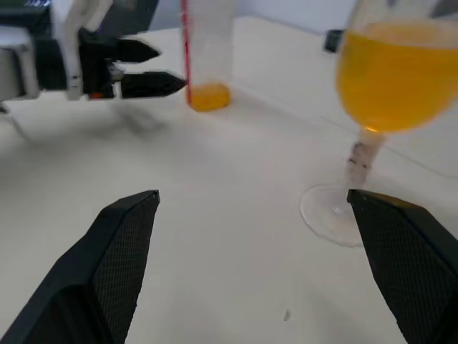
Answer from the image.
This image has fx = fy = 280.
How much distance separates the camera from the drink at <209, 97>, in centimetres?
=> 36.3
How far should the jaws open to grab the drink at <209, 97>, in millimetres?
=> 33
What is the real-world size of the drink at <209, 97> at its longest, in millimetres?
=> 58
